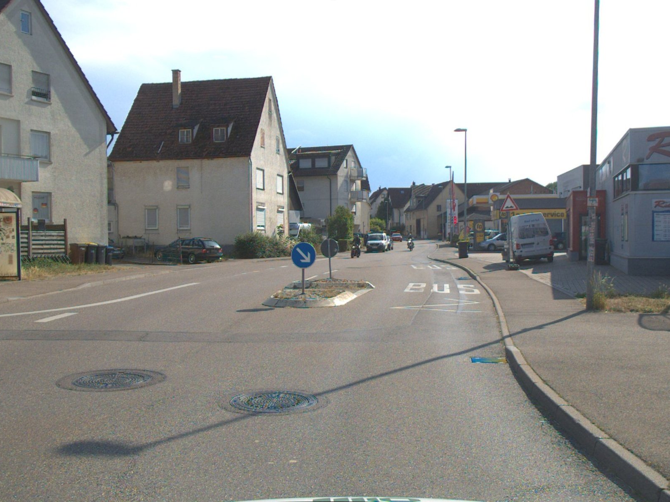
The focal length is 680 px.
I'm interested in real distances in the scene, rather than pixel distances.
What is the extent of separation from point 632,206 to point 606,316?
1098 cm

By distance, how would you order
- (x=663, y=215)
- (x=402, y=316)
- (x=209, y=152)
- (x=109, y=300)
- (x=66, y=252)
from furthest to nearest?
1. (x=209, y=152)
2. (x=66, y=252)
3. (x=663, y=215)
4. (x=109, y=300)
5. (x=402, y=316)

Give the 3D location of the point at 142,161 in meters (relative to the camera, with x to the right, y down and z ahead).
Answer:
(-13.52, -6.00, 47.32)

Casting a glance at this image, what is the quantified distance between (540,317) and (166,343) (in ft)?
23.9

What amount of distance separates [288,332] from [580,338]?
15.2 feet

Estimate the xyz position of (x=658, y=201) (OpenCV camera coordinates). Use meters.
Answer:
(10.80, -1.59, 22.61)

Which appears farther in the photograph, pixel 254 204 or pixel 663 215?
pixel 254 204

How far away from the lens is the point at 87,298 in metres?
16.8

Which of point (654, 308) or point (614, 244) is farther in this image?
point (614, 244)

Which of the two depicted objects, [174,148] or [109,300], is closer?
[109,300]

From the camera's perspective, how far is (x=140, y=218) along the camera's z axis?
157 feet

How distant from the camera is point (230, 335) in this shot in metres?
11.1

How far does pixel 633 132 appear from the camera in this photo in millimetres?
22762

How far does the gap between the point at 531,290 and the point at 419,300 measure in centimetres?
462

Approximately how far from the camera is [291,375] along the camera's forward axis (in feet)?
25.7

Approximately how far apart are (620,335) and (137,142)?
43.2m

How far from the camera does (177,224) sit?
1861 inches

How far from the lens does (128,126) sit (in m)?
49.9

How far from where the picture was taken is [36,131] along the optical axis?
3085cm

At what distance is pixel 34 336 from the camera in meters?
10.8

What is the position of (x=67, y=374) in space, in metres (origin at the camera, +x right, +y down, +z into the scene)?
(-3.14, 1.38, 7.93)

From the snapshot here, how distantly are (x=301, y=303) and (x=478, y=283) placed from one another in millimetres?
10771

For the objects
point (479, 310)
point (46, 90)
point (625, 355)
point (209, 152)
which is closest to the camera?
point (625, 355)
